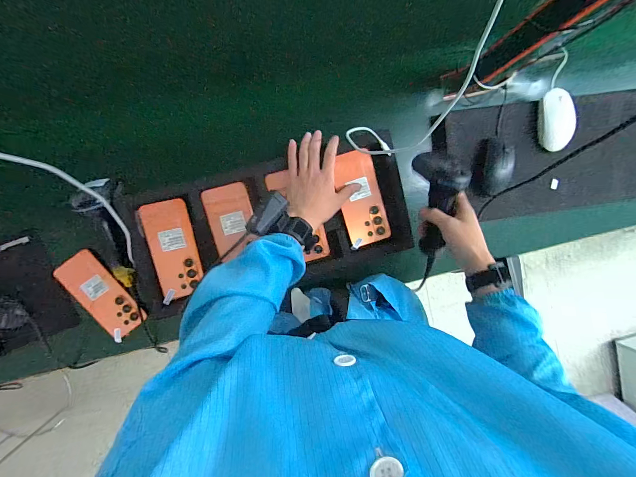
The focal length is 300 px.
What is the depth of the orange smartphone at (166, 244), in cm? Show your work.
Opposite edges: (159, 201), (188, 296)
True size across the line of sight: about 17.1 cm
Size in pixels = sqrt((188 - 159)^2 + (296 - 201)^2) = 99 px
Depth = focal length * true size / size in pixels = 300 * 17.1 / 99 = 51.8 cm
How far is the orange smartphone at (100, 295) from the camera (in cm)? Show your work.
Opposite edges: (68, 259), (134, 330)
True size across the line of sight: about 17.7 cm
Size in pixels = sqrt((134 - 68)^2 + (330 - 259)^2) = 97 px
Depth = focal length * true size / size in pixels = 300 * 17.7 / 97 = 54.7 cm
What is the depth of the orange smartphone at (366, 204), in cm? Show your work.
Opposite edges: (348, 152), (372, 243)
True size across the line of sight: about 17.2 cm
Size in pixels = sqrt((372 - 348)^2 + (243 - 152)^2) = 94 px
Depth = focal length * true size / size in pixels = 300 * 17.2 / 94 = 54.9 cm
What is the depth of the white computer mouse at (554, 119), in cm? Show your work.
Opposite edges: (556, 87), (556, 152)
True size across the line of sight: about 12.2 cm
Size in pixels = 152 - 87 = 65 px
Depth = focal length * true size / size in pixels = 300 * 12.2 / 65 = 56.3 cm
